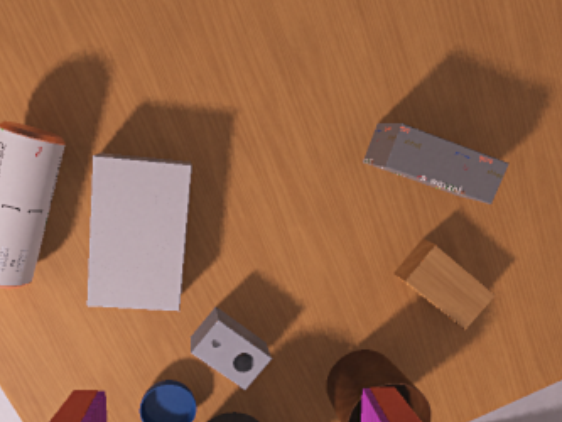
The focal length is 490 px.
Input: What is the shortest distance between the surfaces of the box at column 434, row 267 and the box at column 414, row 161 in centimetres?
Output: 5.1
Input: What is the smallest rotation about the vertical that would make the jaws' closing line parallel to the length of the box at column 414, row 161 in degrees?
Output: 19
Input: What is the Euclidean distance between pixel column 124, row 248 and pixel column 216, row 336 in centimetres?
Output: 11.9
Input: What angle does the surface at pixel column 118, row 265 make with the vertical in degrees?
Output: 90
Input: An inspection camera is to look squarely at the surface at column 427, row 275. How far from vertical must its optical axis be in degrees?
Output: 0
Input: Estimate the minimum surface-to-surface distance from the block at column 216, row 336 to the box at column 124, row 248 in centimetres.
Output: 3.5
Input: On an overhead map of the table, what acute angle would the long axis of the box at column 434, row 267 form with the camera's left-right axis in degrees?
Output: 39
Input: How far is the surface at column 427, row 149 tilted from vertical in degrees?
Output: 90
